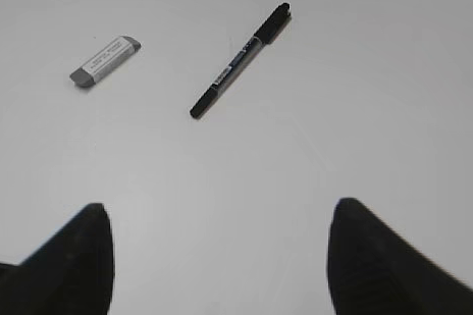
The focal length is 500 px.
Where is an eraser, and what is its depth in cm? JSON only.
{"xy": [105, 60], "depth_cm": 40.7}
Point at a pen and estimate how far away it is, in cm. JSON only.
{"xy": [242, 60], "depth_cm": 40.9}
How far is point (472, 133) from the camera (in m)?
0.380
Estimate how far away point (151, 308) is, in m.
0.319
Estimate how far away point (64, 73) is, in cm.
41.2
